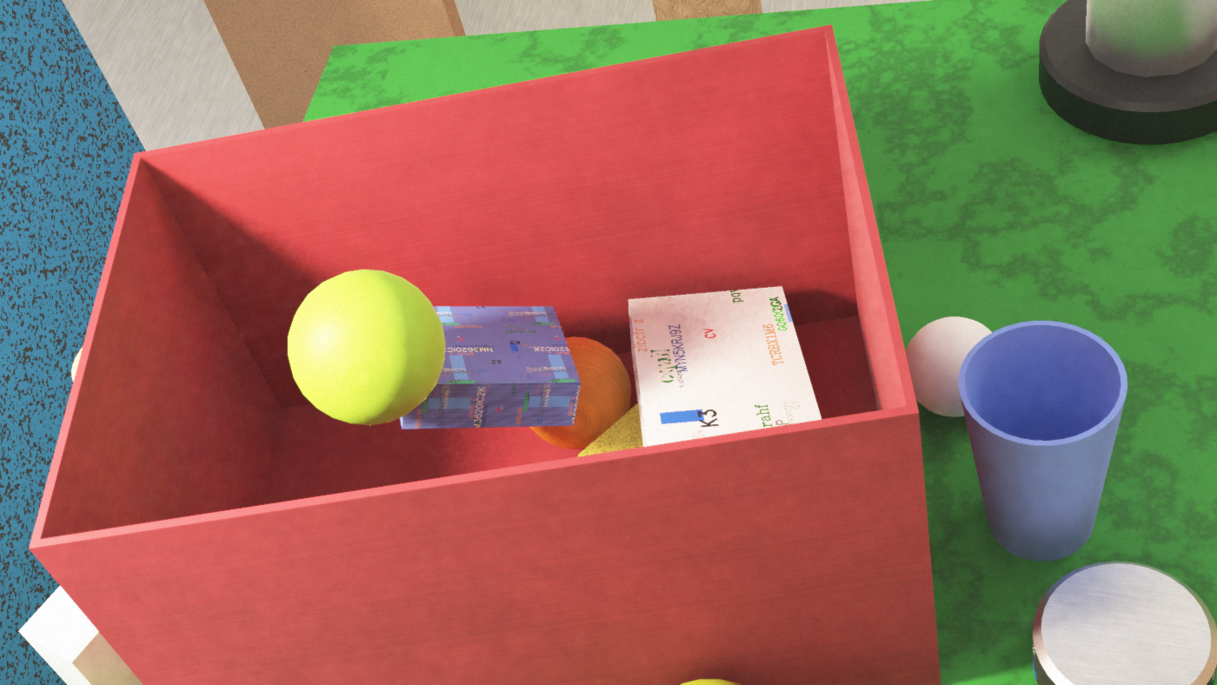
> Depth-wise, how much farther is pixel [224, 15] than the cup at [1042, 404]? Roughly is fine. Tell me briefly.
By about 170 cm.
> Compare the box at [501, 371] with pixel [175, 615]: which one is closer to the camera? Tell me briefly.
The closer one is pixel [175, 615].
> How far off is the cup at [1042, 404] from the box at [501, 371]? Roughly is fine. Tell me briefly.
28 cm
> What depth would a depth sensor at the camera report for pixel [505, 205]? Roughly is fine. Tell me briefly.
It's about 87 cm away.
> Calculate the distance from pixel [516, 461] to pixel [331, 173]. Roughly is fine. Tell me briefly.
Close to 21 cm.
> What is the true 3D distance from pixel [235, 448] to pixel [533, 429]? Roughly is fine. Tell me briefly.
I'd say 18 cm.
